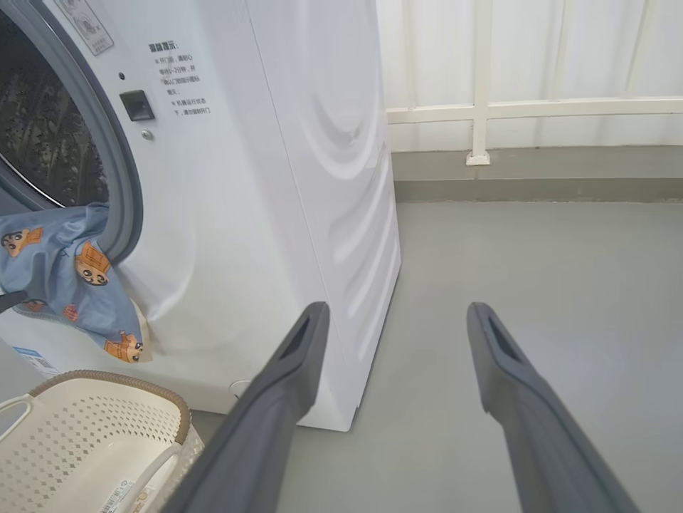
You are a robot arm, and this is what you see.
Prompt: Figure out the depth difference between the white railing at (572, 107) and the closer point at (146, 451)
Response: 24.8 centimeters

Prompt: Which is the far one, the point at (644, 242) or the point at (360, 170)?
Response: the point at (644, 242)

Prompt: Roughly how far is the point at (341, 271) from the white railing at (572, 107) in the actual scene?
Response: 78.1 centimeters

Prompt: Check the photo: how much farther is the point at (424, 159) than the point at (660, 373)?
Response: 58.5 centimeters

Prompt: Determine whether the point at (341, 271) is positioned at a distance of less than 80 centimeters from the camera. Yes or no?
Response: yes

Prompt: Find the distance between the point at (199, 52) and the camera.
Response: 22.0 centimeters

